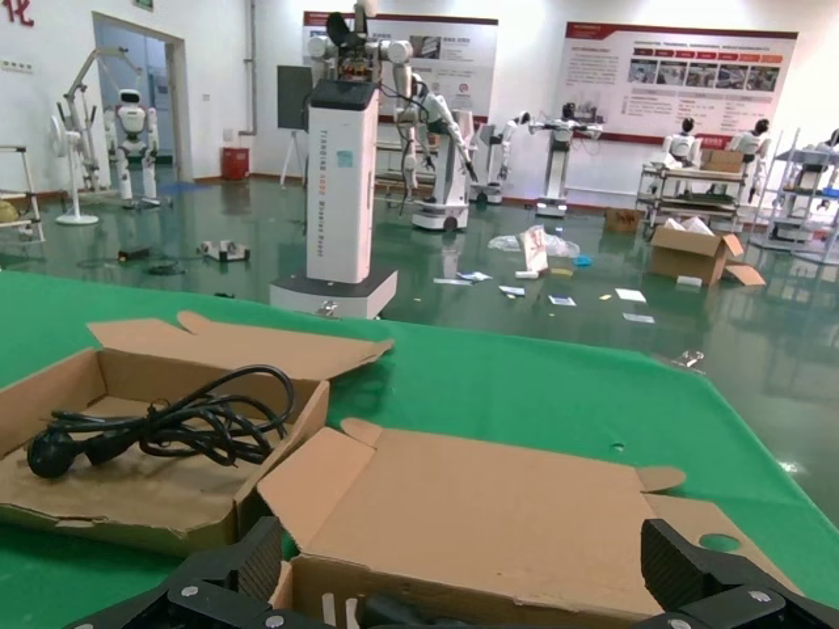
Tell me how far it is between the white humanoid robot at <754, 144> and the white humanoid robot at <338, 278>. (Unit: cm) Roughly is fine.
Around 539 cm.

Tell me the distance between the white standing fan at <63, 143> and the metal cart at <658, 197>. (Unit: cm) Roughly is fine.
Around 628 cm.

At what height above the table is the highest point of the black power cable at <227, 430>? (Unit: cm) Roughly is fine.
Around 7 cm.

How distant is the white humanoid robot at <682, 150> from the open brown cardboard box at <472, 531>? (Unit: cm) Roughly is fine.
Around 671 cm.

